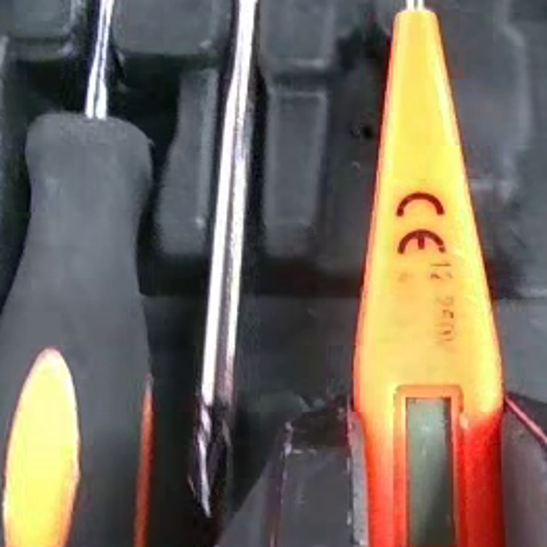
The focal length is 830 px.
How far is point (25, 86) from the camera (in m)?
0.126
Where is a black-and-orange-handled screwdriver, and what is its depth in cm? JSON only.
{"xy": [59, 439], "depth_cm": 10.4}
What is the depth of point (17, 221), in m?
0.119
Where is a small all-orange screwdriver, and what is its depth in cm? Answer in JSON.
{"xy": [425, 419], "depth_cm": 8.8}
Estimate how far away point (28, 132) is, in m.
0.123
